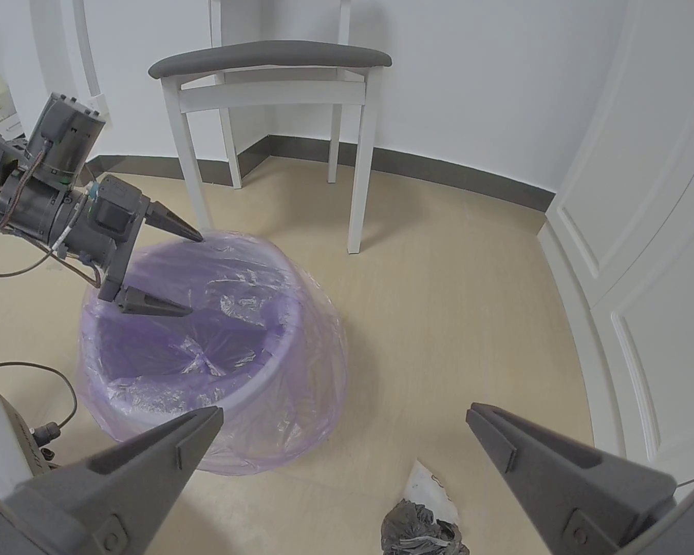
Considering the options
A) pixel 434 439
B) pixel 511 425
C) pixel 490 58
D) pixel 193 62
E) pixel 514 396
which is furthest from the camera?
pixel 490 58

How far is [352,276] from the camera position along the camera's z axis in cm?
60.6

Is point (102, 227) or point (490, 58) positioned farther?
point (490, 58)

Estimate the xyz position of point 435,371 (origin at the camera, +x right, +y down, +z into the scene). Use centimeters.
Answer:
(16.4, 17.2, 46.1)

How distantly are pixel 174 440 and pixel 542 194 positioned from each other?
1.20 meters

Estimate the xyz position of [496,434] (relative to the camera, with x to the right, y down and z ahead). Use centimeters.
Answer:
(5.0, 5.2, 7.4)

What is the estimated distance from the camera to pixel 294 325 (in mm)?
233

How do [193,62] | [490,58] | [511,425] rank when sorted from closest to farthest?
[511,425], [193,62], [490,58]

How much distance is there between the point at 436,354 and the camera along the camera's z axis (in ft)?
1.59

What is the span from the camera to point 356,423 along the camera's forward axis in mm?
392

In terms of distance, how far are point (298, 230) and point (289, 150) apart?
49.9 cm

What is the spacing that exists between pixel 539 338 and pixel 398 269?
36.8 centimetres

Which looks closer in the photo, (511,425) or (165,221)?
(511,425)

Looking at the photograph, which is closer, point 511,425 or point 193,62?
point 511,425

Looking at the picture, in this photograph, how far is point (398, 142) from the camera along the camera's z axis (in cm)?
90.1

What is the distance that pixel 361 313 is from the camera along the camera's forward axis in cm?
53.9

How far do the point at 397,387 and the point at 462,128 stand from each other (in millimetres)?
850

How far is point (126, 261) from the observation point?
0.19 m

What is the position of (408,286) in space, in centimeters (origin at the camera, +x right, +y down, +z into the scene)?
(14.1, 2.0, 59.7)

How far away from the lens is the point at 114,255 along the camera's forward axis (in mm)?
185

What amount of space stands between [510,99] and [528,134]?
139 millimetres

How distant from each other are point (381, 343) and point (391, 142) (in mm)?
750

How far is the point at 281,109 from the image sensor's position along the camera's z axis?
0.90 metres
